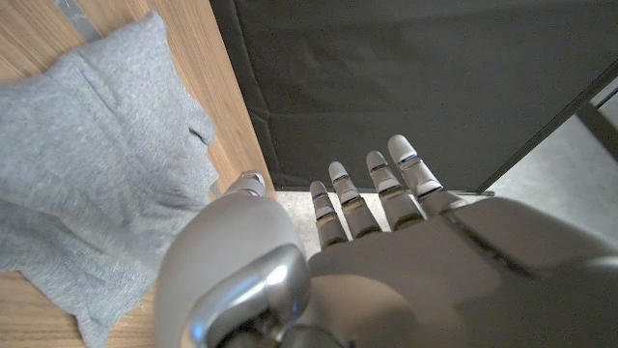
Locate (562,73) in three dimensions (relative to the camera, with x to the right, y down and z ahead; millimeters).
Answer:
(529, -212, 448)

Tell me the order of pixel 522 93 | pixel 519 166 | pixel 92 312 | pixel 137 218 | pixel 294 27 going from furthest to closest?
1. pixel 519 166
2. pixel 522 93
3. pixel 294 27
4. pixel 137 218
5. pixel 92 312

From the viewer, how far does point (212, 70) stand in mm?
432

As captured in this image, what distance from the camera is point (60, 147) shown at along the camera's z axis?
0.18m

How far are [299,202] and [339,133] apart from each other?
0.46 m

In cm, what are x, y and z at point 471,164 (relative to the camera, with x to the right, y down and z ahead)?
(52.5, -5.8, 69.2)

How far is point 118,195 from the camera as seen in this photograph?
238 millimetres

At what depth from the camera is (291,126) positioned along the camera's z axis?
2.077ft

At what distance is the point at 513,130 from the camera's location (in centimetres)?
57.1

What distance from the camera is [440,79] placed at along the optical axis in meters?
0.48

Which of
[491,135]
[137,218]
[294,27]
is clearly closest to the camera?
[137,218]

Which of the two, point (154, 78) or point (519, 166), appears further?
point (519, 166)

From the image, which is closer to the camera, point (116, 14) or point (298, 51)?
point (116, 14)

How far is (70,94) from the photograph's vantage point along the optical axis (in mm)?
191

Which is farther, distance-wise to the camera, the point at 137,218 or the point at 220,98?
the point at 220,98

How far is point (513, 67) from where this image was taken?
1.457 ft

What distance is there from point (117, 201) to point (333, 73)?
444 millimetres

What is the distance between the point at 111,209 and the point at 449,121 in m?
0.69

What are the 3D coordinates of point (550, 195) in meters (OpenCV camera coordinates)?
(1.041, 0.045, 0.923)

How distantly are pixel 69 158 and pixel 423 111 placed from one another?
0.64 m

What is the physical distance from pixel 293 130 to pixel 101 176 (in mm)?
477

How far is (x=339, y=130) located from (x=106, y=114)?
0.51m

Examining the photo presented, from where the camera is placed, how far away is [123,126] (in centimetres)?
24.1
